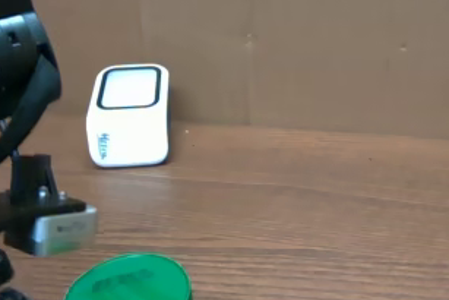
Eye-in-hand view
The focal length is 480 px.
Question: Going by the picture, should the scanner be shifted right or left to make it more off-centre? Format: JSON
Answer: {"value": "left"}

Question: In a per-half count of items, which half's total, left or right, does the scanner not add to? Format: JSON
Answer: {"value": "right"}

